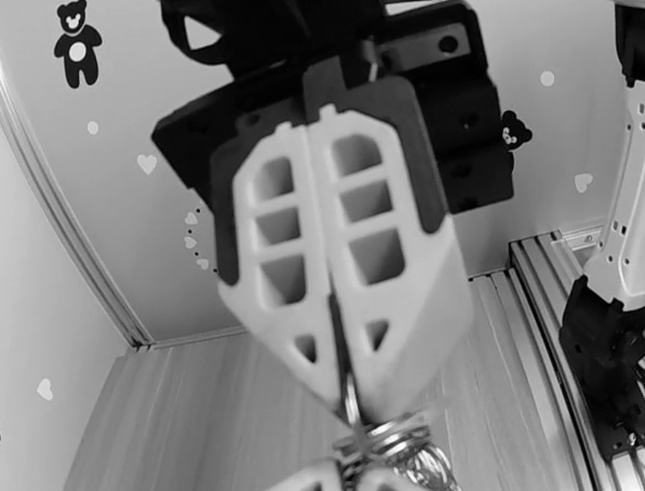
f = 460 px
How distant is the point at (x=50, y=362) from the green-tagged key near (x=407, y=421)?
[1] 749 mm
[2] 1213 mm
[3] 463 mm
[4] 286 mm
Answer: [1] 749 mm
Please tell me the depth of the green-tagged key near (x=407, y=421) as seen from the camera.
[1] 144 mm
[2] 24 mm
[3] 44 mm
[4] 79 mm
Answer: [4] 79 mm
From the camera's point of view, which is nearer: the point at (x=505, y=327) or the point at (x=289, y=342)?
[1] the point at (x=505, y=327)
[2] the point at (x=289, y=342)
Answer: [2] the point at (x=289, y=342)
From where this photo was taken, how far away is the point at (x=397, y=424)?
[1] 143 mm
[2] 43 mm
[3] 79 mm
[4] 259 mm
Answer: [3] 79 mm
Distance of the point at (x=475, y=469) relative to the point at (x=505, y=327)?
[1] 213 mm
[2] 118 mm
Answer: [1] 213 mm
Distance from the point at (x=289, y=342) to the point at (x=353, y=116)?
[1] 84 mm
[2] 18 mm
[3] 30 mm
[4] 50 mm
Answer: [4] 50 mm
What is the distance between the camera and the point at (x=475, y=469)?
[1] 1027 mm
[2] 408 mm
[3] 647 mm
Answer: [2] 408 mm
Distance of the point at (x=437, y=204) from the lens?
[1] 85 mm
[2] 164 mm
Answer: [1] 85 mm
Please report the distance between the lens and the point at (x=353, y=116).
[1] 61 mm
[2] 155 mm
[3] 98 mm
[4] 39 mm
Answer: [3] 98 mm
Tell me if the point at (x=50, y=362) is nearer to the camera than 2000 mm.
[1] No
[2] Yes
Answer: [2] Yes
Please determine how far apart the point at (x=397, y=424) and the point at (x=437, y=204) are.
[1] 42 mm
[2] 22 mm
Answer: [1] 42 mm
